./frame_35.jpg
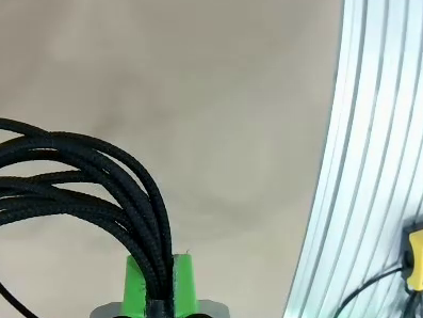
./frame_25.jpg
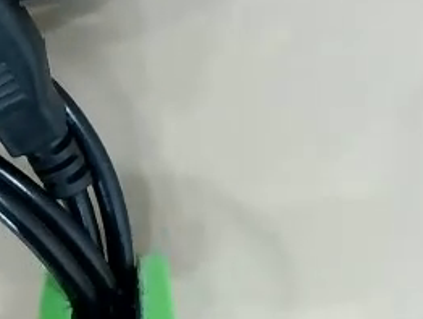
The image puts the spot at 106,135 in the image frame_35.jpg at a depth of 24.8 centimetres.
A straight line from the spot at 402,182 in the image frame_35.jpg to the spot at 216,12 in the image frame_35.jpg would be 37.6 centimetres long.
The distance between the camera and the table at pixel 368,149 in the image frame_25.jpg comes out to 16.6 centimetres.
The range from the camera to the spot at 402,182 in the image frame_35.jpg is 48.1 centimetres.
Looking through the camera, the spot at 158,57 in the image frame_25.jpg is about 14.6 centimetres away.
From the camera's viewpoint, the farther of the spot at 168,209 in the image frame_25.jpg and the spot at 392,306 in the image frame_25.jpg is the spot at 392,306 in the image frame_25.jpg.
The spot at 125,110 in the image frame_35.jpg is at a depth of 24.4 centimetres.
